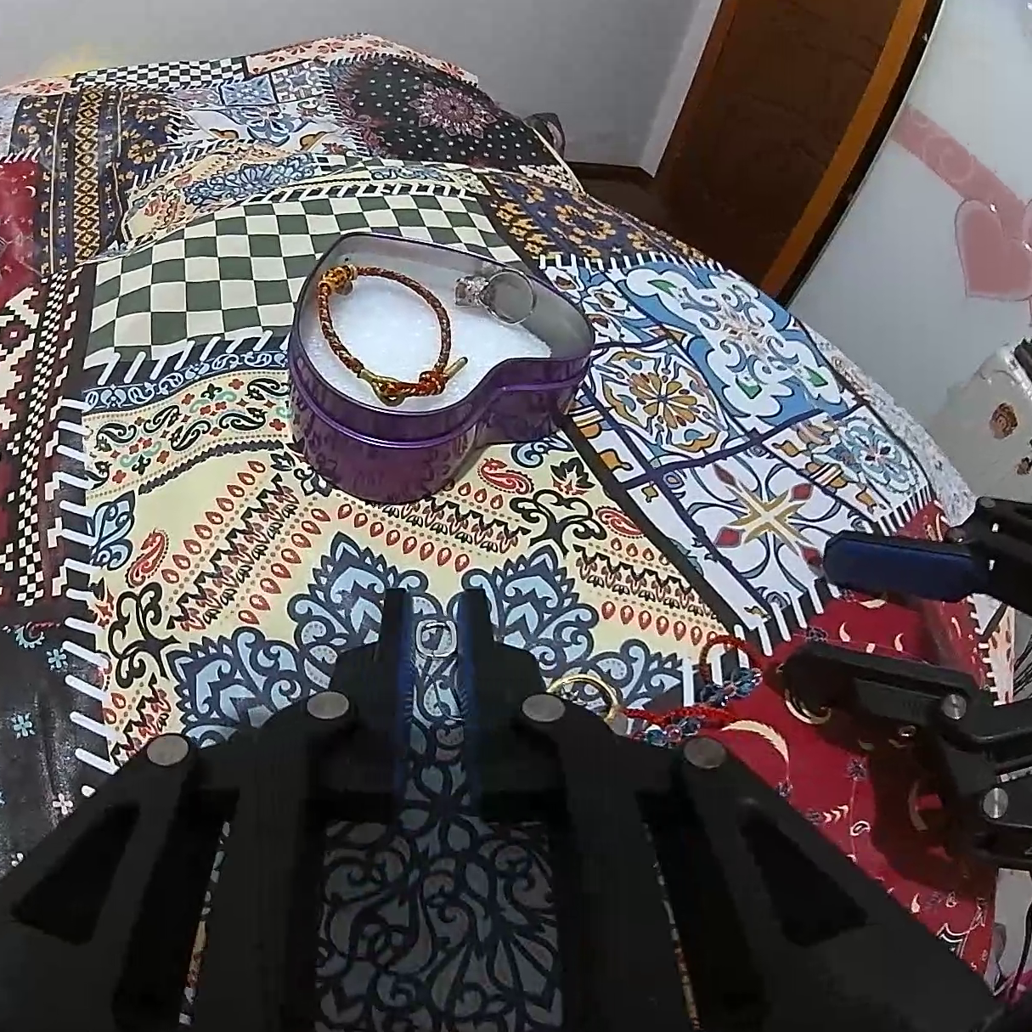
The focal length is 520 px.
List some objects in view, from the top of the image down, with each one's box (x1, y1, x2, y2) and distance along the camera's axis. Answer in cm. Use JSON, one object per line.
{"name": "purple heart-shaped box", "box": [288, 233, 594, 504], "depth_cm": 13.5}
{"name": "braided bracelet", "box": [315, 264, 467, 406], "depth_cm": 16.9}
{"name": "silver ring", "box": [455, 268, 539, 325], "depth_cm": 18.4}
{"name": "silver ring", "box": [414, 618, 458, 662], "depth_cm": 12.1}

